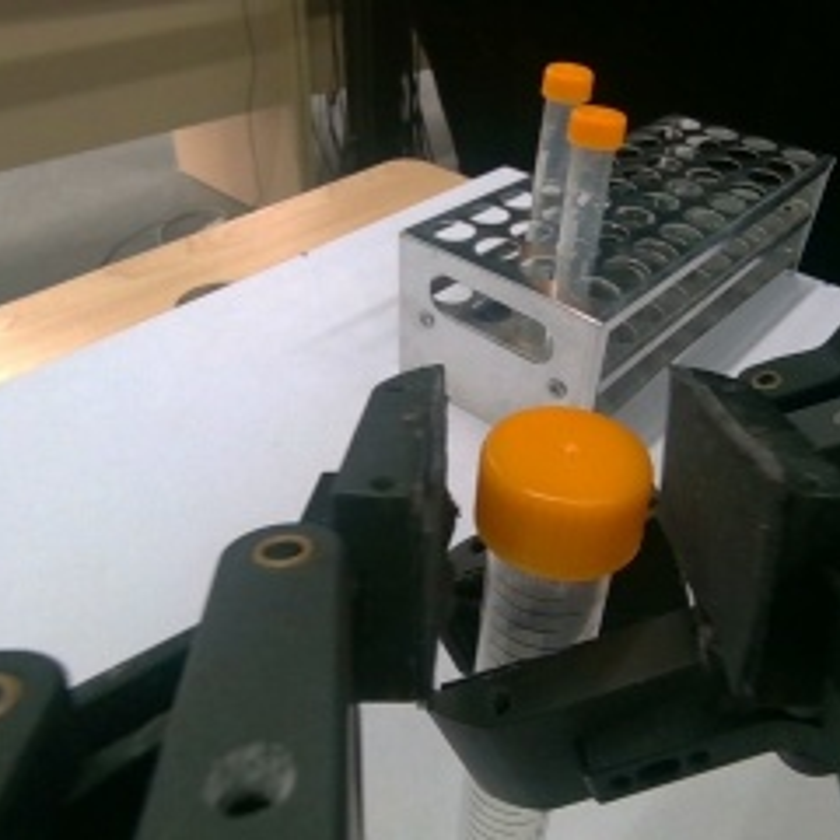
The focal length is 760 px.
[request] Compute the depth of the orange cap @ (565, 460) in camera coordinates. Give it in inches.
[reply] Approximately 3.8 inches.
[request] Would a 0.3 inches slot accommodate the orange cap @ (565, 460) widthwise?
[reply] No
